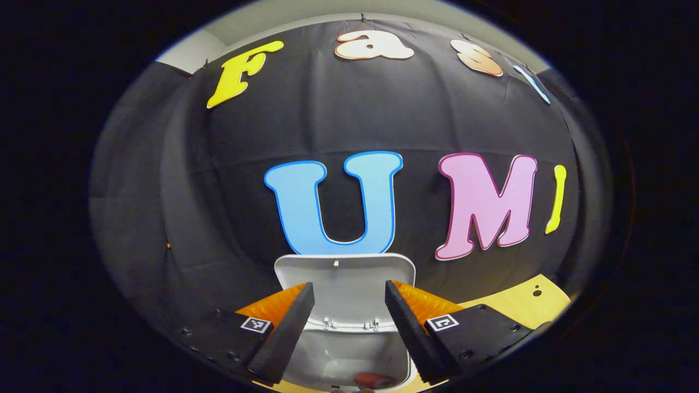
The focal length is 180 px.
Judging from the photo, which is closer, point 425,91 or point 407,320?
point 407,320

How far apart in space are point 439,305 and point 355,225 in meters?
0.329

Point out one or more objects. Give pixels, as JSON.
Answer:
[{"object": "red pop can", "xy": [369, 380]}, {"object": "white garbage bin", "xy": [350, 360]}]

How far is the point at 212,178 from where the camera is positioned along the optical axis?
0.439m

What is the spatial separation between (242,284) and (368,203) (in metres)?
0.596

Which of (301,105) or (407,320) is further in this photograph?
(301,105)

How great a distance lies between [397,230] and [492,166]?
1.023ft

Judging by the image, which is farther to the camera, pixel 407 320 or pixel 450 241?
pixel 450 241

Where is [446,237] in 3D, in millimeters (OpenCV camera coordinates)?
(246, 105, 386)

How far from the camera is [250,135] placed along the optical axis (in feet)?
1.330

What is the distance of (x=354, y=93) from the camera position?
34.7cm

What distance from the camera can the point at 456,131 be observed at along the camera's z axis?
325 mm

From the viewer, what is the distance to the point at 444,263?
1.345 feet

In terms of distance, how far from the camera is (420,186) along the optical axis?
1.212ft

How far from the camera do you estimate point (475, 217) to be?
0.359 m

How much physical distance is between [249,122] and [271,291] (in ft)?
2.167

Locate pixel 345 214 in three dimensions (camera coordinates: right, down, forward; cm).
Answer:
(-0.9, 3.6, 40.7)

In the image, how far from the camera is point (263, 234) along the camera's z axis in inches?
18.11
